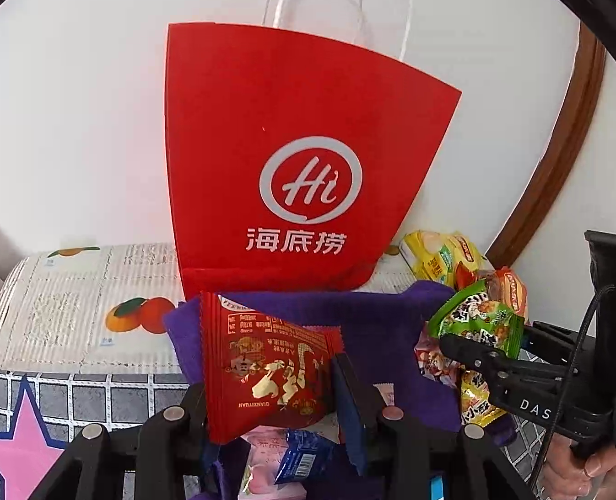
From the viewpoint of this shot, is the green packet at 476,323 under 10 cm away? no
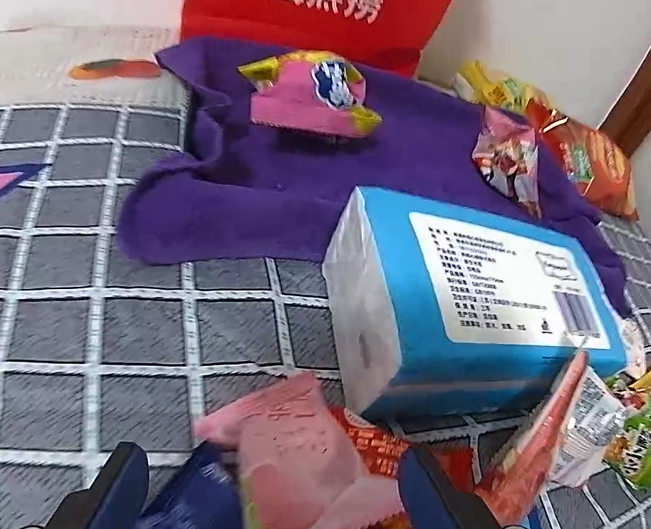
From the viewpoint of this shot, is the blue tissue pack at 475,305 under 20 cm away? yes
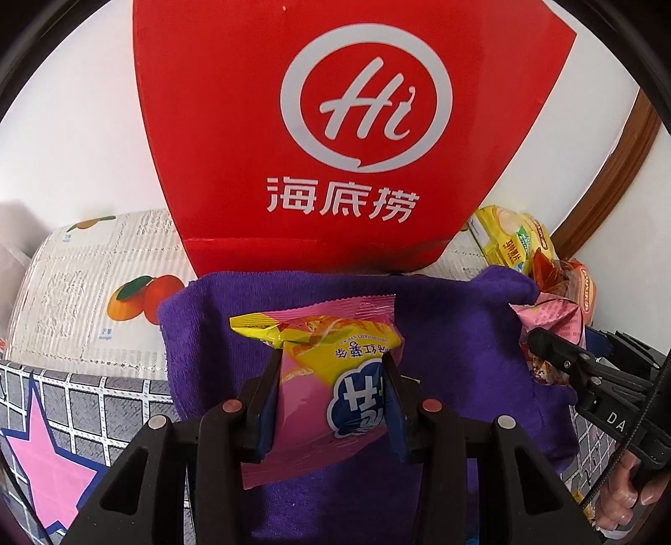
From the viewpoint of this shot, is the purple towel at 453,336 under 10 cm away? no
